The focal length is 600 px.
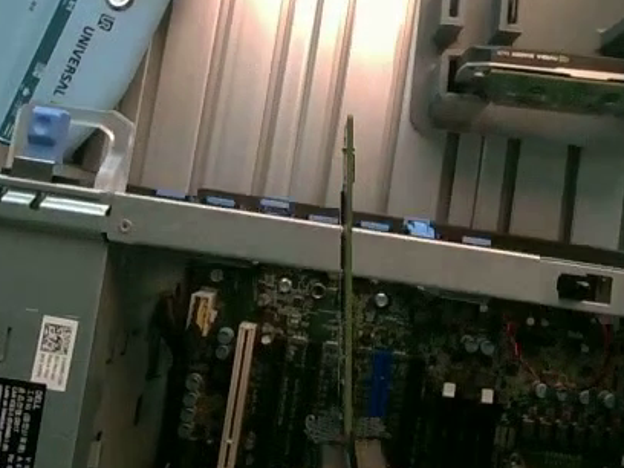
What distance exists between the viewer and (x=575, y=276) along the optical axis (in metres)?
0.22

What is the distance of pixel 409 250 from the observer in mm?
216

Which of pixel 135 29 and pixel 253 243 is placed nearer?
pixel 253 243

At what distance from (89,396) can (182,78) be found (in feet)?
0.74

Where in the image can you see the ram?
[351,274]

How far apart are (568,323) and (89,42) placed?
0.33 meters

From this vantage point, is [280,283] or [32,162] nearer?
[32,162]

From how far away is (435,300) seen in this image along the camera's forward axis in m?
0.37

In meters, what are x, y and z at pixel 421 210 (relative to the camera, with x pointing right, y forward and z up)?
(0.070, 0.384, 0.015)

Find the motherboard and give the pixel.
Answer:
(503, 380)

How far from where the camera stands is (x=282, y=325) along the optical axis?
14.38 inches

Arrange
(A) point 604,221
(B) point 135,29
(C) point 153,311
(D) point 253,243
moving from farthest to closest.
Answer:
(A) point 604,221, (B) point 135,29, (C) point 153,311, (D) point 253,243

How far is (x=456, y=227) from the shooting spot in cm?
37.7

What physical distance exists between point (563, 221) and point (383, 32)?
0.553ft

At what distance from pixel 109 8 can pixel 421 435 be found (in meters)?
0.31

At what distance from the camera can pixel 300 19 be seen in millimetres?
387

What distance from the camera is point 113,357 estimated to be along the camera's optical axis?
0.25m

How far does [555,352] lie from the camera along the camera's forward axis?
0.36 m

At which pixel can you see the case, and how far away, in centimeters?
(213,230), 21.7 centimeters

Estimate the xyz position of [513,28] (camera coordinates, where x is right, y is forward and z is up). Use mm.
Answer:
(122, 358, 125)
